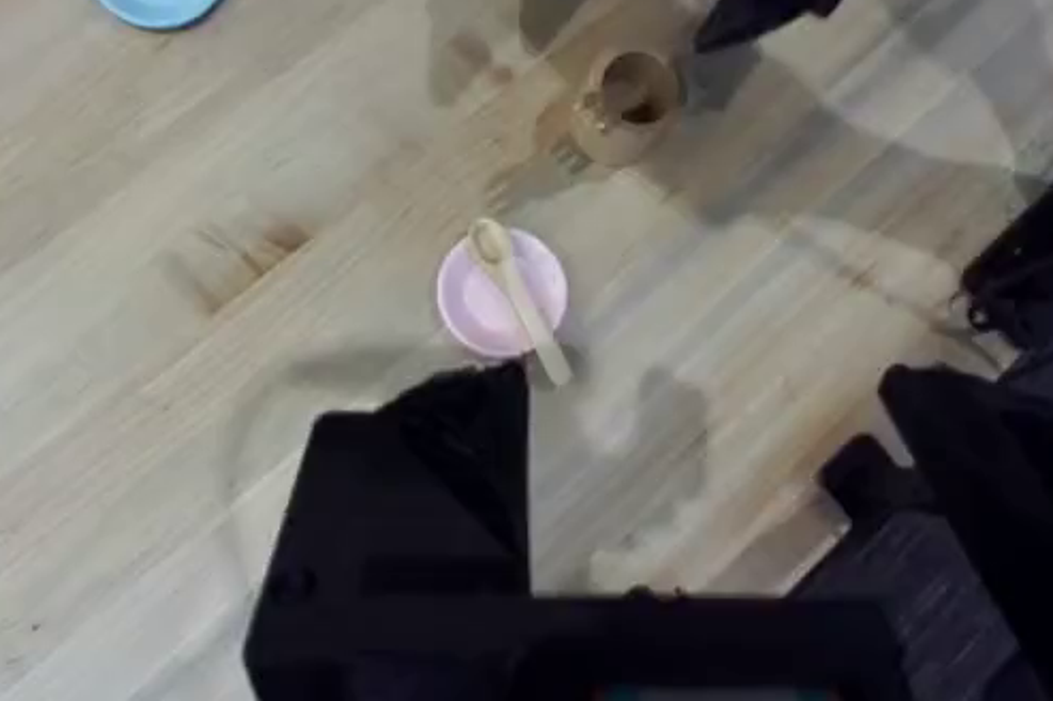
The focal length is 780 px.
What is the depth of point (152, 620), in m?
0.433
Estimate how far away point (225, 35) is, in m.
0.473
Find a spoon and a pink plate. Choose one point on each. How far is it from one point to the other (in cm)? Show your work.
Spoon: at (490, 240), depth ≈ 46.6 cm
Pink plate: at (473, 302), depth ≈ 47.2 cm
Gap in the image plane ≈ 3.8 cm
Depth gap = 47.2 - 46.6 = 0.6 cm
Distance = √(gap in the image plane² + depth gap²) = √(3.8² + 0.6²) = 3.8 cm
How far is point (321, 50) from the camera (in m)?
0.481
